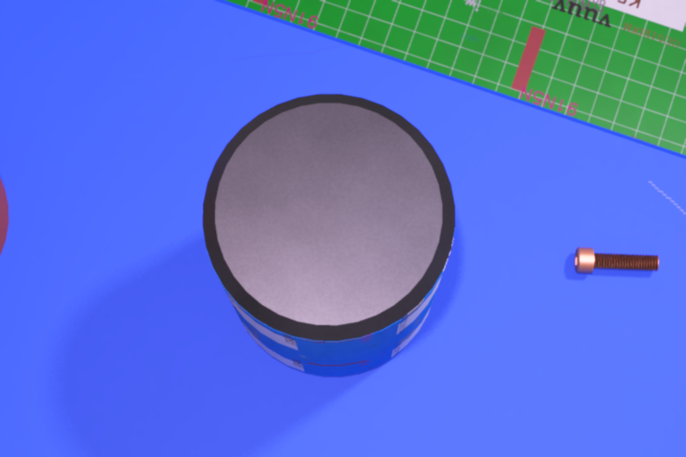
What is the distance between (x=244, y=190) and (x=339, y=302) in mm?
43

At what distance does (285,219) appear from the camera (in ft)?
1.415

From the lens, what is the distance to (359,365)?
50.3cm

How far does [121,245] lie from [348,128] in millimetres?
138

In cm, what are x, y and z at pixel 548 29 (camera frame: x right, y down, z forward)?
(18.5, -17.9, 134.5)

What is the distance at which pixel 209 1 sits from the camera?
0.560m

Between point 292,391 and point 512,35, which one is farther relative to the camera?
point 512,35

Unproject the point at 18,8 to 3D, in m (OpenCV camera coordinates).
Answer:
(-0.122, -0.083, 0.560)

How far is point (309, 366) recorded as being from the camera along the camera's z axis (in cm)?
50.3

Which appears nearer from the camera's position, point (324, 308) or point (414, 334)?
point (324, 308)

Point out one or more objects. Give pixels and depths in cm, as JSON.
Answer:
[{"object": "bolt", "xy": [612, 260], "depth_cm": 53.3}]

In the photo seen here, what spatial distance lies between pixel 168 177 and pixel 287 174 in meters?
0.123

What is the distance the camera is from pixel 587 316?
536mm

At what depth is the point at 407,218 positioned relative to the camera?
0.431m

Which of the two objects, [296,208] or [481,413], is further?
[481,413]

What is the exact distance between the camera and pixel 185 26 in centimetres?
55.9

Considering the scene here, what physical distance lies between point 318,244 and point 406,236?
25mm

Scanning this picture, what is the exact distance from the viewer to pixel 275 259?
16.89 inches
